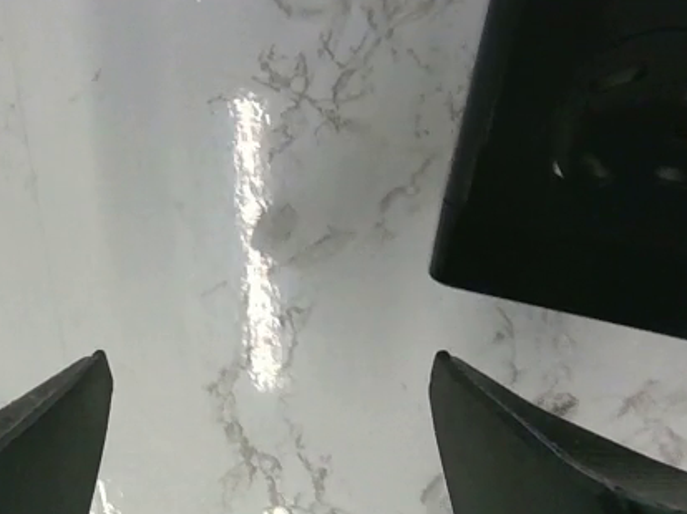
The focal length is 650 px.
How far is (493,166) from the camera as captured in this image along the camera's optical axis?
116 millimetres

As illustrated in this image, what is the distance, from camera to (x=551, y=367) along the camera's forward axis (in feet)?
0.618

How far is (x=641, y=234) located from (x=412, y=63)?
0.259 feet

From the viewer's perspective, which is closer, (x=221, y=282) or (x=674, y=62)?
(x=674, y=62)

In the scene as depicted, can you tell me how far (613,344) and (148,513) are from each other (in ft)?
0.561

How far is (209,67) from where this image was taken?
0.180 metres

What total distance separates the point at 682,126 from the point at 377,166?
0.084 metres

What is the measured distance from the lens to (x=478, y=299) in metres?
0.186

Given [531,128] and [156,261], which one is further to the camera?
[156,261]

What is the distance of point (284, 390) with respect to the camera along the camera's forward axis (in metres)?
0.207

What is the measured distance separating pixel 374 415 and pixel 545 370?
52 millimetres

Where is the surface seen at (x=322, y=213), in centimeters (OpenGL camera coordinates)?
(-0.6, 1.2, -18.7)

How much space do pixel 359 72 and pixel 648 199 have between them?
85mm

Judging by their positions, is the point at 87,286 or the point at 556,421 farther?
the point at 87,286

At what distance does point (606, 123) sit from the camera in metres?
0.111

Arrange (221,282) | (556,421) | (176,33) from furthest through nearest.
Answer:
(221,282)
(176,33)
(556,421)

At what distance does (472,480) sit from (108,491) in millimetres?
169

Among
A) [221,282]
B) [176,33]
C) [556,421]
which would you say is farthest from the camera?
[221,282]

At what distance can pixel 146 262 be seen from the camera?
0.202 metres

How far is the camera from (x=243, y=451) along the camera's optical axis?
0.713 ft

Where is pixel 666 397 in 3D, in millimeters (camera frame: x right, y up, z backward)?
(88, -39, -185)

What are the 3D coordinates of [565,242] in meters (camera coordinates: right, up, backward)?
(0.038, 0.002, -0.118)

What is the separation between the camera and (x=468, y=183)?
118 mm
